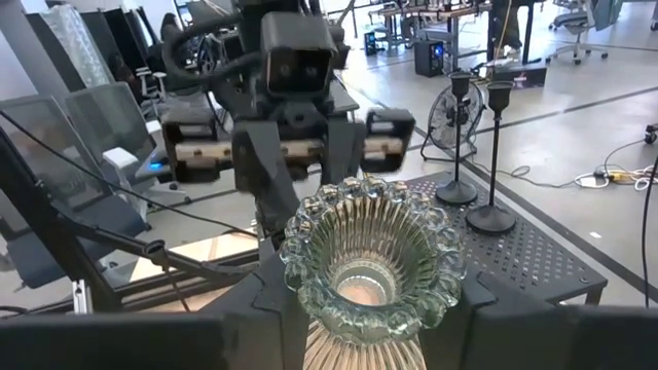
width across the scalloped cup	40 millimetres.
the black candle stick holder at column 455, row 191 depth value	559 millimetres.
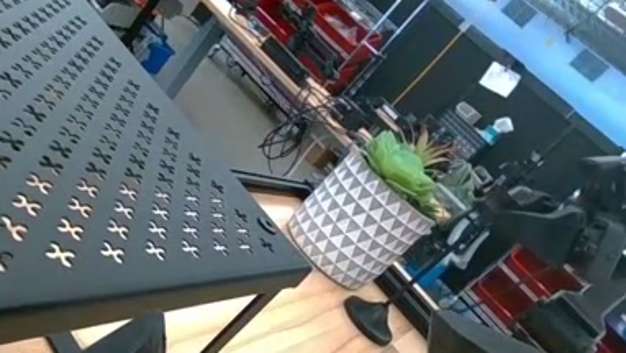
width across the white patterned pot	126 millimetres.
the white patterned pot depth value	602 millimetres.
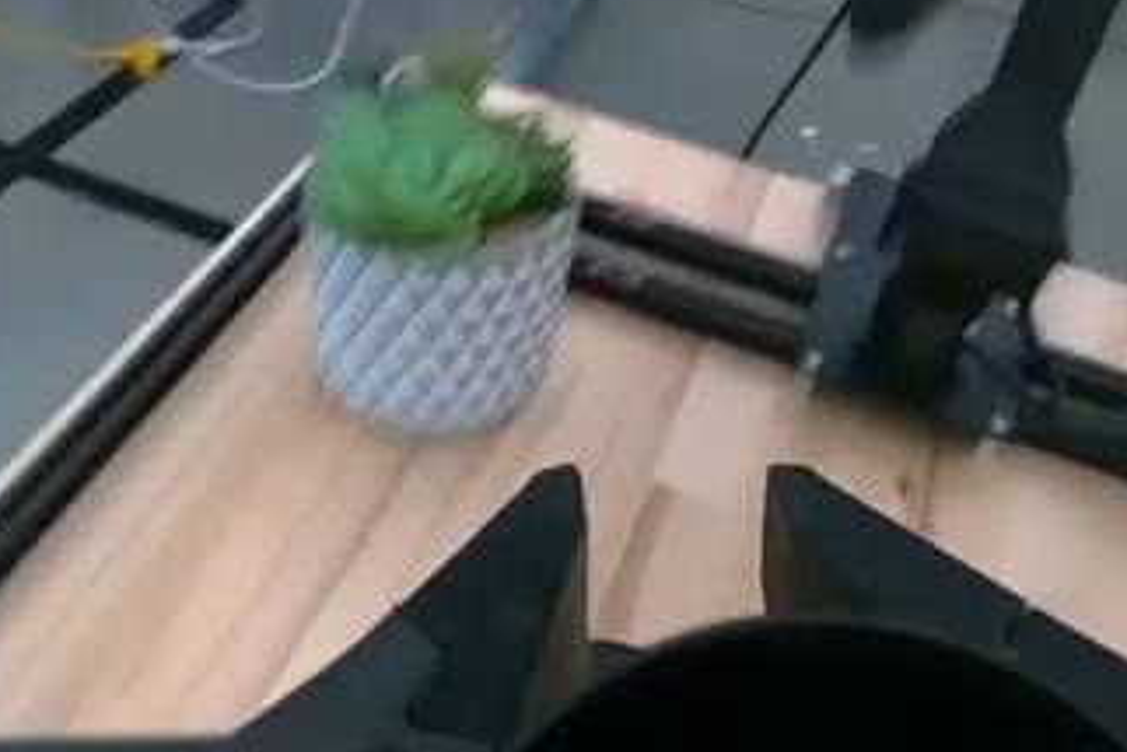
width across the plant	117 millimetres.
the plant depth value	502 millimetres.
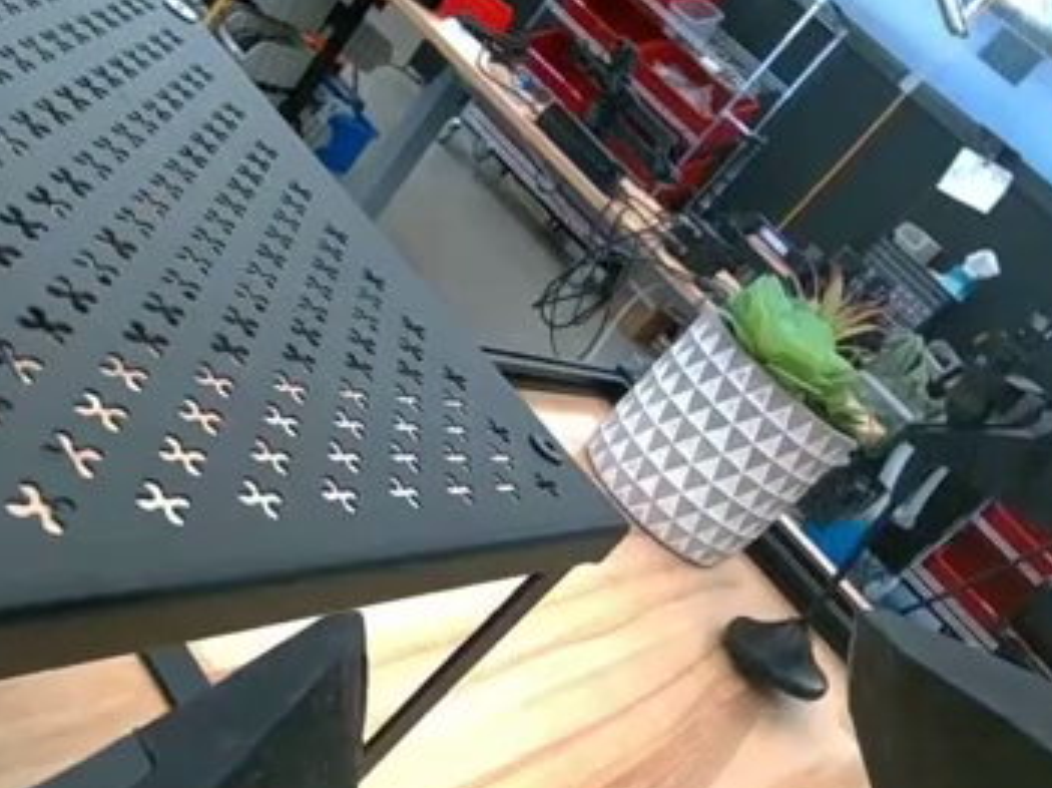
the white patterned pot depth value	603 millimetres.
